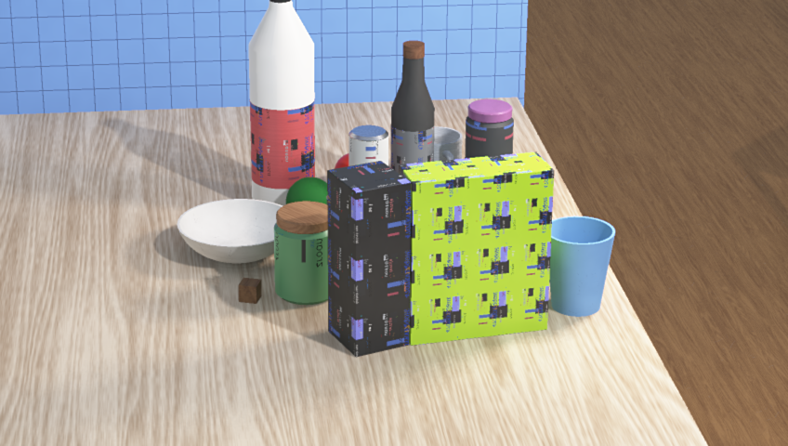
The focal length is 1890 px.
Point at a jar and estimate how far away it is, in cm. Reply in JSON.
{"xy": [301, 253], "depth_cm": 231.1}
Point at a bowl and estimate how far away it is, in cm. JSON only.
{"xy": [230, 229], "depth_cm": 253.1}
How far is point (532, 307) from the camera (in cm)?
226.9
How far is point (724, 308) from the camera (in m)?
3.744
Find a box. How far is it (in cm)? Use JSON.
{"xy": [479, 246], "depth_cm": 221.7}
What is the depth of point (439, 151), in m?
2.653
